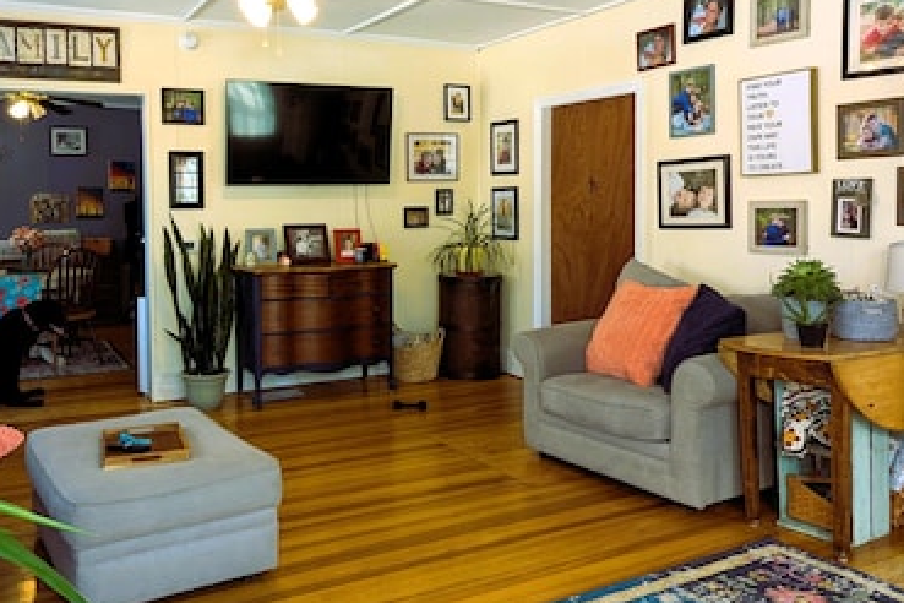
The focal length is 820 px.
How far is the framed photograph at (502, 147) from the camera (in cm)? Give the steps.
Opposite edges: (504, 120), (504, 175)
True size ≈ 39.4 cm
Size in pixels = 175 − 120 = 55 px
Depth = focal length × true size / size in pixels = 820 × 39.4 / 55 = 587.4 cm
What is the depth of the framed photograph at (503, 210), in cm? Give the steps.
Opposite edges: (505, 186), (505, 240)
True size ≈ 38.6 cm
Size in pixels = 240 − 186 = 54 px
Depth = focal length × true size / size in pixels = 820 × 38.6 / 54 = 586.1 cm
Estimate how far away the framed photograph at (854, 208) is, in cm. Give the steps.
Opposite edges: (851, 178), (851, 238)
True size ≈ 26.1 cm
Size in pixels = 238 − 178 = 60 px
Depth = focal length × true size / size in pixels = 820 × 26.1 / 60 = 356.7 cm
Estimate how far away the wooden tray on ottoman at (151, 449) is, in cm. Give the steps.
Opposite edges: (102, 452), (189, 444)
True size ≈ 28.8 cm
Size in pixels = √((189 − 102)² + (452 − 444)²) = 87 px
Depth = focal length × true size / size in pixels = 820 × 28.8 / 87 = 271.4 cm
